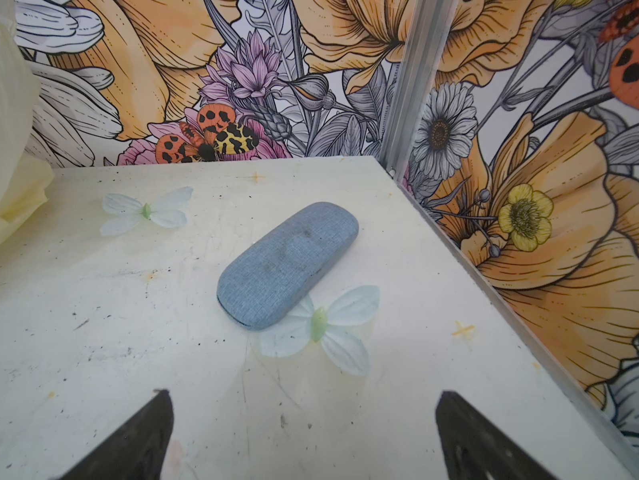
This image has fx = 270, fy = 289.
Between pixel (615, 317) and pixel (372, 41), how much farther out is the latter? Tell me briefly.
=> 16.1 centimeters behind.
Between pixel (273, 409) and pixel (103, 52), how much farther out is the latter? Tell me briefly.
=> 14.3 centimeters behind.
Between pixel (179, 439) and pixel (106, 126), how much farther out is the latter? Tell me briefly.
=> 20.4 centimeters behind.
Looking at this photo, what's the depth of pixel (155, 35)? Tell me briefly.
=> Close to 32.0 centimeters.
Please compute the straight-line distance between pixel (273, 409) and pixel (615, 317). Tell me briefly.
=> ~28.5 centimeters
